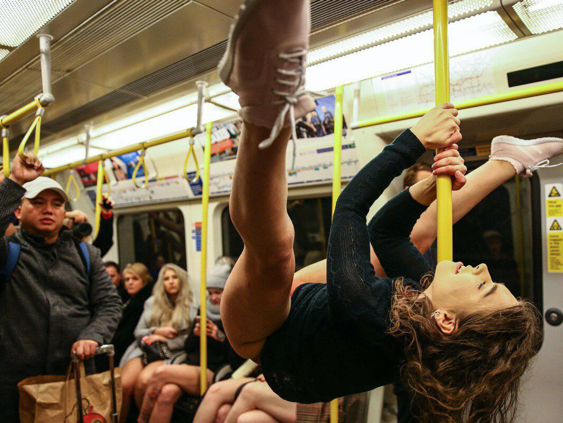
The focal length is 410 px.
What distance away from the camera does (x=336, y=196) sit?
6.99 ft

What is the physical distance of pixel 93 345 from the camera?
83.5 inches

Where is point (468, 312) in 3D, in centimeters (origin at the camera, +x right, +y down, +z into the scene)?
(51, 27, 111)

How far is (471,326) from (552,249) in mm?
1881

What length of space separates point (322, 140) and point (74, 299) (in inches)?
85.3

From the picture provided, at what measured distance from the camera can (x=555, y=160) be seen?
257cm

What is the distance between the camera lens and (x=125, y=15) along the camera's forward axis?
187 centimetres

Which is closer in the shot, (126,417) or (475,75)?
(475,75)

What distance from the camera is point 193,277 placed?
4.65 metres

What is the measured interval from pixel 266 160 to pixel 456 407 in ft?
2.81

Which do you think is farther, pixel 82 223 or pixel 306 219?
pixel 306 219

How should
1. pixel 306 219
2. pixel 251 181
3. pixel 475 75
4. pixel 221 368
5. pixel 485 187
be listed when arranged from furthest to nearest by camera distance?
pixel 306 219
pixel 221 368
pixel 475 75
pixel 485 187
pixel 251 181

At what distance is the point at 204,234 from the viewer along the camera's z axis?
2.78m

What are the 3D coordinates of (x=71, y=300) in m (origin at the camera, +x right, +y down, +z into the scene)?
(-1.13, 0.48, 2.24)

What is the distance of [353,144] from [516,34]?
1.46 m

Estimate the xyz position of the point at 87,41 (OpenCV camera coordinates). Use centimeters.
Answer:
(-99, -87, 213)

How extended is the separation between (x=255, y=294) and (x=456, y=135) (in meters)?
0.75

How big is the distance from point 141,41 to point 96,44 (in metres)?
0.24

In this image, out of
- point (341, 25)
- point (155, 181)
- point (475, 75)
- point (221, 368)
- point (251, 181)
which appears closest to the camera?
point (251, 181)

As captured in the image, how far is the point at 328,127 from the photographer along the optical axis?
133 inches

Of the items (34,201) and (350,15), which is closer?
(350,15)

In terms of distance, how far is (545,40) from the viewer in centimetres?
210

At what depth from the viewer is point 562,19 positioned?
70.7 inches
